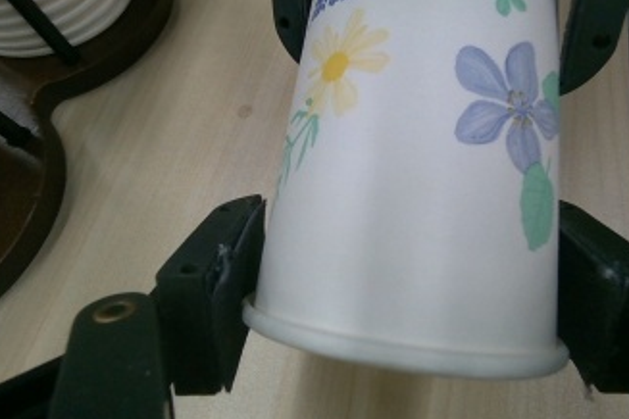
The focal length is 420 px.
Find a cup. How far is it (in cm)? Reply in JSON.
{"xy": [416, 158], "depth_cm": 5.7}
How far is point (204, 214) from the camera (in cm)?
15.2
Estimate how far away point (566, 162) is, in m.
0.160
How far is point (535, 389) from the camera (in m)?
0.127
